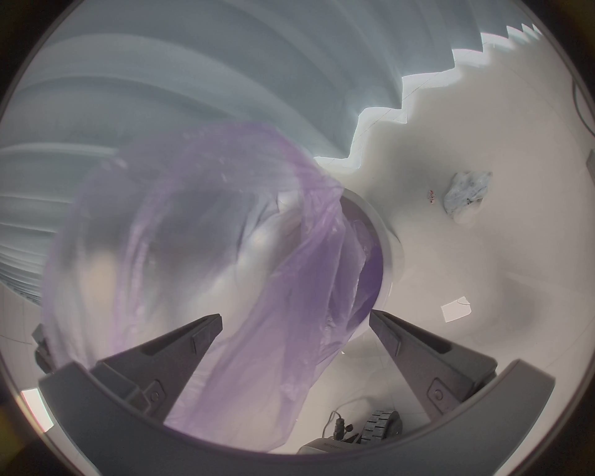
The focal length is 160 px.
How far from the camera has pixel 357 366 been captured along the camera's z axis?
33.2cm

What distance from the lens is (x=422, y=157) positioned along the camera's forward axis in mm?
303

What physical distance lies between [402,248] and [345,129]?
353 millimetres

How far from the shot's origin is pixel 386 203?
1.231 feet

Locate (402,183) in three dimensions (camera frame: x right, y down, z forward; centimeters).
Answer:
(26.6, -13.7, 34.6)

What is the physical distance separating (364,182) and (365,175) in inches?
0.94

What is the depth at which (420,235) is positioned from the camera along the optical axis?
0.306 m

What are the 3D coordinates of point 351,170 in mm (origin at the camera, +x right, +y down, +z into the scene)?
(171, -210, 457)

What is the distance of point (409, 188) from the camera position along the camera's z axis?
1.085 ft

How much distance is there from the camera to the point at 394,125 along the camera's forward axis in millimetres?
352

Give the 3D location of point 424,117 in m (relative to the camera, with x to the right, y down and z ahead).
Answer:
(0.335, -0.314, 0.282)

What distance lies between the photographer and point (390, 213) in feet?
1.198

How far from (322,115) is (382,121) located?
212 mm

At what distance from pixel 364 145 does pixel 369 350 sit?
0.570m

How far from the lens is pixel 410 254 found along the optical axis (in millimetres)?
317

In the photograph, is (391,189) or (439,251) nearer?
(439,251)

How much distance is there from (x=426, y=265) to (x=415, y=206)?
0.139 meters

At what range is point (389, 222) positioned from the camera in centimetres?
36.6

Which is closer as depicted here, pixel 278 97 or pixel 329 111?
pixel 278 97

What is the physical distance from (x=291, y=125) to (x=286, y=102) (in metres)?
0.062
